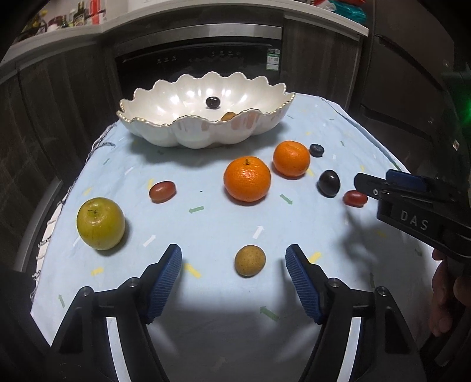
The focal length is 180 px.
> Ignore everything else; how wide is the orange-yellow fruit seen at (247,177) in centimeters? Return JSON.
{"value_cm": 4.4}
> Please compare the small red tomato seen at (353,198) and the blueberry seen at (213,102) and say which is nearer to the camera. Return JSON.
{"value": "small red tomato"}
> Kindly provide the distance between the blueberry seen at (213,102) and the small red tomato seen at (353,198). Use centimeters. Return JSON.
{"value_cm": 28.9}
